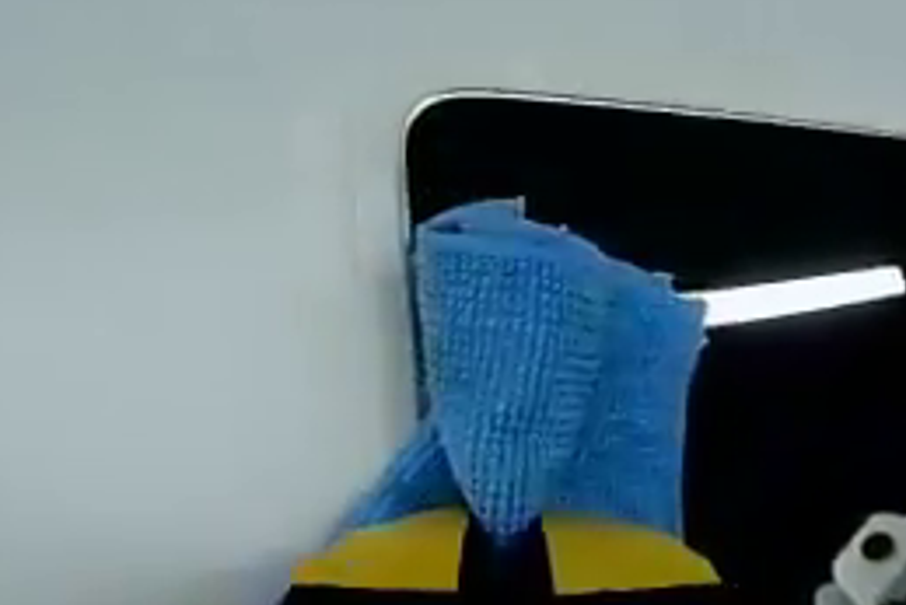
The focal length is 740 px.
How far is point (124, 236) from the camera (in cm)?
13.7
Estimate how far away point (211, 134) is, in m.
0.15
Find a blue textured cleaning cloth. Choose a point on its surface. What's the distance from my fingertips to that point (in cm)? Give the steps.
Where the fingertips would meet: at (472, 497), depth ≈ 12.4 cm
Blue textured cleaning cloth: at (554, 347), depth ≈ 12.7 cm
Forward = object depth - fingertip depth = 12.7 - 12.4 = 0.3 cm
Right of the fingertips ≈ 1.4 cm
Down from the fingertips ≈ -2.7 cm
Total distance = √(forward² + right² + down²) = √(0.3² + 1.4² + (-2.7)²) = 3.1 cm
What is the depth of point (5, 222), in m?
0.13
